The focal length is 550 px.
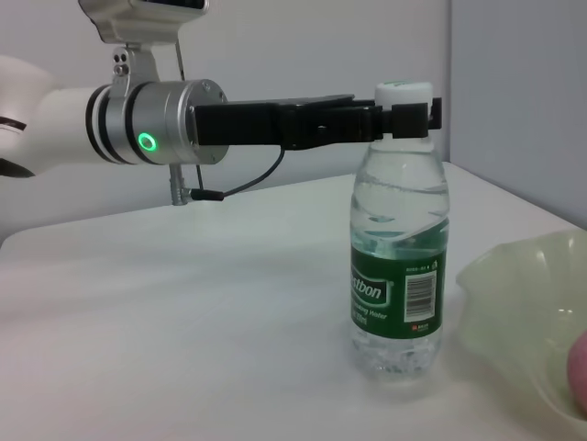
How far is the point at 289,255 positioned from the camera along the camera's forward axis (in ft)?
1.858

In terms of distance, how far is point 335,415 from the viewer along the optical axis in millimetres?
353

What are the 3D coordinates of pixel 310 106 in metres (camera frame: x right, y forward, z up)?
(0.006, 0.308, 0.064)

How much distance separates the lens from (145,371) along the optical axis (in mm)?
409

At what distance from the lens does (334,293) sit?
1.609 feet

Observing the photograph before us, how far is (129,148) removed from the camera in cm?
35.6

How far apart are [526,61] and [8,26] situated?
1.884 feet

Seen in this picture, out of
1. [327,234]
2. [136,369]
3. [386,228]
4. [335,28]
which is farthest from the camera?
[335,28]

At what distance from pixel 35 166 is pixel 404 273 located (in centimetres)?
26.6

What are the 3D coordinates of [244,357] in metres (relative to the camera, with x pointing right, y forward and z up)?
(-0.041, 0.416, -0.101)

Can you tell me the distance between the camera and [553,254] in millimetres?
427

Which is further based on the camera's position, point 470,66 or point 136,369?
point 470,66

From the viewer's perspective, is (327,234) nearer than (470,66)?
Yes

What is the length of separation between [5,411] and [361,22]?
0.587 meters

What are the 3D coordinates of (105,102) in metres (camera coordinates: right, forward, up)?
(-0.125, 0.358, 0.077)

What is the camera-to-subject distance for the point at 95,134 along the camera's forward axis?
0.360 m

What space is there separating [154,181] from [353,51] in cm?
31.3

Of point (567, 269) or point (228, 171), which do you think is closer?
point (567, 269)

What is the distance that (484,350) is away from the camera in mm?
329

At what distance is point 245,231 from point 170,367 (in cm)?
24.3

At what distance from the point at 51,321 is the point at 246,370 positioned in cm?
19.5

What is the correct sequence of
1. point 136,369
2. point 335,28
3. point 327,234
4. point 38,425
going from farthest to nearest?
point 335,28
point 327,234
point 136,369
point 38,425

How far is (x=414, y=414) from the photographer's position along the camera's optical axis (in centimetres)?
34.9
